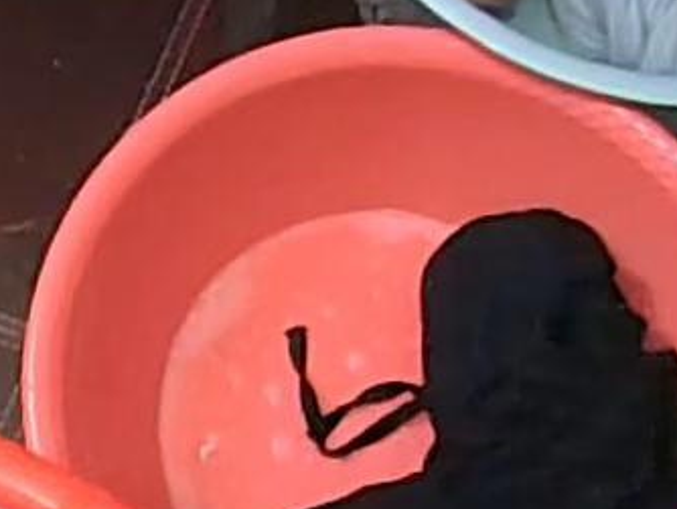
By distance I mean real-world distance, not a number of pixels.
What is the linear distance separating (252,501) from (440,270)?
0.522 ft

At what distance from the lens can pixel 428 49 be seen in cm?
69.7

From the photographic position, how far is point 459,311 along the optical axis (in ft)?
2.331

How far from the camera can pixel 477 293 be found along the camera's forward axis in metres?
0.703

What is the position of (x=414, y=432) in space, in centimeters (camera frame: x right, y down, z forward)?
(4.0, 9.5, 74.3)

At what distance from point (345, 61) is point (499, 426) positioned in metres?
0.198

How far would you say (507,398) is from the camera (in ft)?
2.223

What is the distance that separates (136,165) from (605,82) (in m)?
0.246

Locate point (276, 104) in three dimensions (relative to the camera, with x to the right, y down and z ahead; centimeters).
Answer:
(-3.2, -7.8, 68.9)

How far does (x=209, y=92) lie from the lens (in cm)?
66.9

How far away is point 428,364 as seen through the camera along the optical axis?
0.733 meters

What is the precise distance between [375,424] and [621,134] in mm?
203

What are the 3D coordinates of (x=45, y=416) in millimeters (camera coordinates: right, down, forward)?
(-136, 75, 624)

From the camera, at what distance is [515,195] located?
73.5 cm

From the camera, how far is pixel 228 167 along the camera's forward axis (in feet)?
2.290

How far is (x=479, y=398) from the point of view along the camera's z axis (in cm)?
68.5
